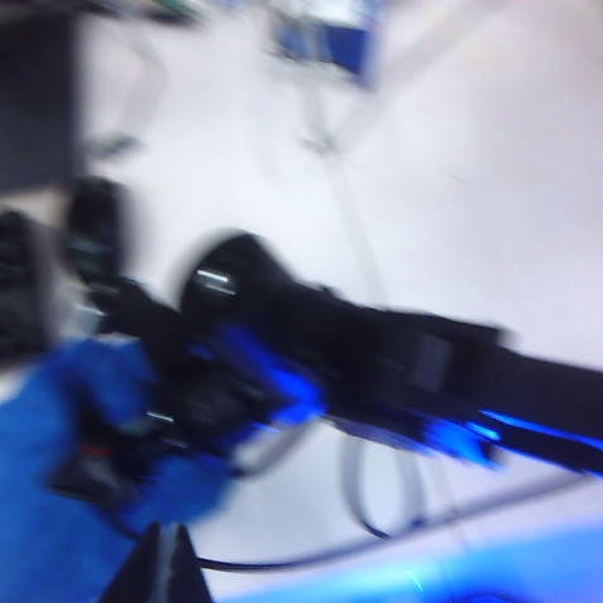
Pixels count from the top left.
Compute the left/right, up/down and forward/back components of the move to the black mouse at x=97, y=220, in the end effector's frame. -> You'd move 10 cm left, 10 cm down and 40 cm forward.
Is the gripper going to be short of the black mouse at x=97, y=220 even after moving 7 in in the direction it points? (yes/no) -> Yes.
